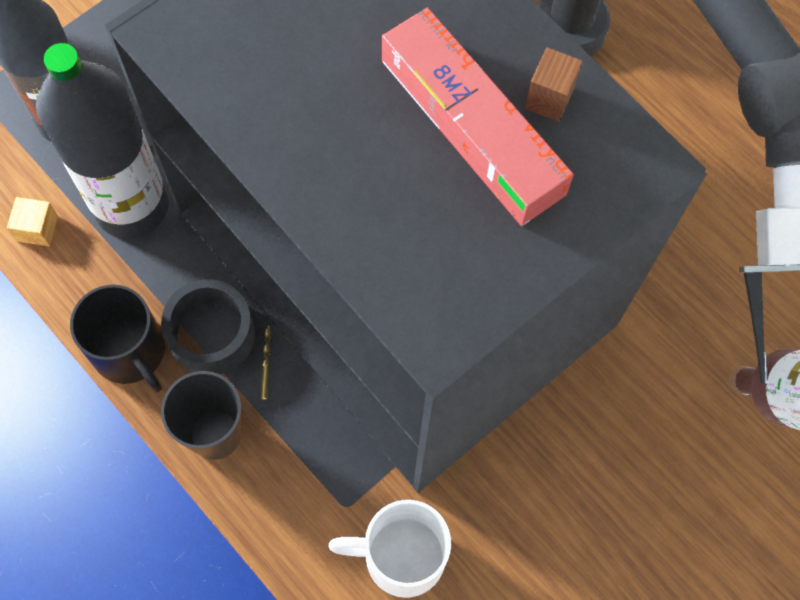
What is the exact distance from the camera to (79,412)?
7.166 ft

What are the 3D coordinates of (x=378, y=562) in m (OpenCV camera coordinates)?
(-0.022, 0.272, 1.188)

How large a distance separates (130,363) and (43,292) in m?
0.17

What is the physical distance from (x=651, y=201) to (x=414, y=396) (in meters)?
0.29

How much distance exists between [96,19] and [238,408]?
0.57m

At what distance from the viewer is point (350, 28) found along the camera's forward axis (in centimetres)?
97.6

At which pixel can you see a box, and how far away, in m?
(475,116), 0.904 m

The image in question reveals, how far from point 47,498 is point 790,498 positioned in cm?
141.1

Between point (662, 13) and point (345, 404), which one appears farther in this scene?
point (662, 13)

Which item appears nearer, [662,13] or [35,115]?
[35,115]

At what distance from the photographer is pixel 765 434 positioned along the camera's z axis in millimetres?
1246

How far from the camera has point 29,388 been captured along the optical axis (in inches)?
86.57

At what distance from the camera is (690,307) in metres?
1.30

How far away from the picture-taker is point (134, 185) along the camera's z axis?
121.1 cm

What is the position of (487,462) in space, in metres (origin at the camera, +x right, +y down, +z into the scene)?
(0.094, 0.175, 1.231)

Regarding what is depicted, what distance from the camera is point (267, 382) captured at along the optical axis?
1251 millimetres

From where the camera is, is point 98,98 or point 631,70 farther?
point 631,70

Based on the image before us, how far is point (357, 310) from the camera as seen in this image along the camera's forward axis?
888mm
